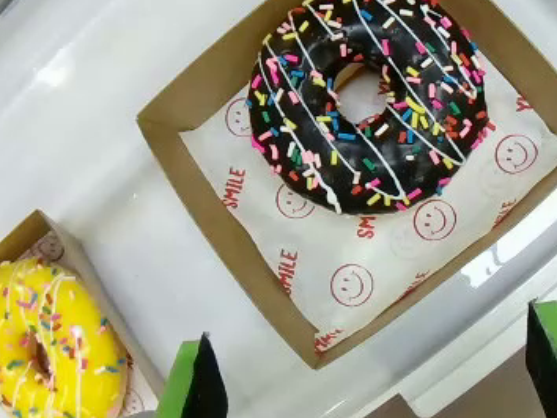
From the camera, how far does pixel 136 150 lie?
10.82 inches

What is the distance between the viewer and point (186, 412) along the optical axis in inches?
4.53

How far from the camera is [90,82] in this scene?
0.937 feet

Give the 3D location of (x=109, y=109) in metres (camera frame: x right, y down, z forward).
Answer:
(-0.088, -0.049, 0.281)

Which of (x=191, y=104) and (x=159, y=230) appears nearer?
(x=191, y=104)

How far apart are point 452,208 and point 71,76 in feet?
0.681

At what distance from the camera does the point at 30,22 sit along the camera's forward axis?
0.987 ft

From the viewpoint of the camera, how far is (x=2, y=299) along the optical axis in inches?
9.84

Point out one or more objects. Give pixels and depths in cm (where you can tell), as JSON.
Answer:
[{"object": "yellow sprinkled donut", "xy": [43, 349], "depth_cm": 26.4}, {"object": "chocolate sprinkled donut", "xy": [368, 95]}]

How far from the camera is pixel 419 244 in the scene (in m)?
0.221

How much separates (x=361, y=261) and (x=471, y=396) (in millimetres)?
79

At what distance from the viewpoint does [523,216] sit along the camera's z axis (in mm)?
197

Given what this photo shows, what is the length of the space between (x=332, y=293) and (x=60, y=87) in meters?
0.183

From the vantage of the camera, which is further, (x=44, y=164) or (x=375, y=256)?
(x=44, y=164)

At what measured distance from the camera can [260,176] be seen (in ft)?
0.832

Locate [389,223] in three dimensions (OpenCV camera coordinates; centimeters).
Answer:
(4.5, 0.6, 22.7)

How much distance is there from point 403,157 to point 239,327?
0.110 meters
